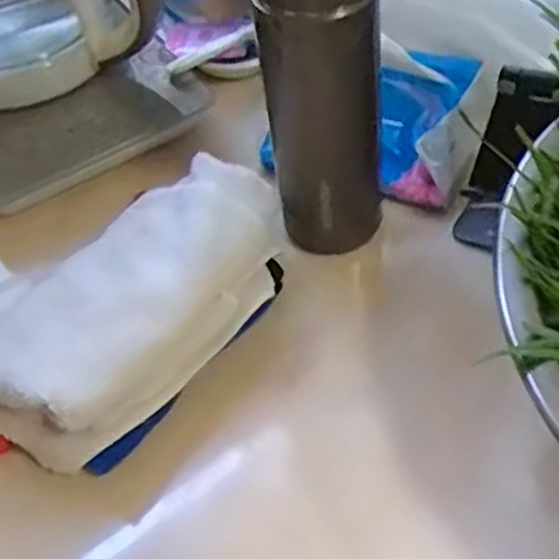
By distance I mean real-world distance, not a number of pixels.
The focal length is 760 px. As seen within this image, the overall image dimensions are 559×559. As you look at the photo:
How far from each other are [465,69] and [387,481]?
267 millimetres

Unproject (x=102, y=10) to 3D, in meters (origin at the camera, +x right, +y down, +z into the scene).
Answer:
(-0.130, -0.199, 0.573)

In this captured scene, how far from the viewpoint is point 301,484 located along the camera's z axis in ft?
1.283

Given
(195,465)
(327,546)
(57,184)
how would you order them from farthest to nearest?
(57,184) → (195,465) → (327,546)

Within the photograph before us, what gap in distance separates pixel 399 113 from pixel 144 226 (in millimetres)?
192

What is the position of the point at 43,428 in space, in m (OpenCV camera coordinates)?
(-0.115, 0.073, 0.384)

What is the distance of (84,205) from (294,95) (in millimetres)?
204

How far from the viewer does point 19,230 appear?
0.538 meters

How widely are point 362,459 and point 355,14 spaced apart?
0.224 m

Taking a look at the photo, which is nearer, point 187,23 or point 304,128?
point 304,128

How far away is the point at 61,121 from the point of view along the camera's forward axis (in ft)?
1.897

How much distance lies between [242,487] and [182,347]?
0.079m

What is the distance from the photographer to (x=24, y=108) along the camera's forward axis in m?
0.565

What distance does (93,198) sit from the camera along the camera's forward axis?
0.550 meters

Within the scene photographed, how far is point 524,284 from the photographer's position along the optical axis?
0.336m

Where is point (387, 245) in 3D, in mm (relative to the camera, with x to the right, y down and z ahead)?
(70, -22, 487)

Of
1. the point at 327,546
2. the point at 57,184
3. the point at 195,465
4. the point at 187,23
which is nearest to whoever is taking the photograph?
the point at 327,546

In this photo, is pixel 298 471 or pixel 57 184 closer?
pixel 298 471

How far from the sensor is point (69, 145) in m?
0.578

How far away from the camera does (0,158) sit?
22.86 inches

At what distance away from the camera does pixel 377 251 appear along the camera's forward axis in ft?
1.595

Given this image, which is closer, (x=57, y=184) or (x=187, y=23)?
(x=57, y=184)

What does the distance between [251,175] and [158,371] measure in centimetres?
12.9
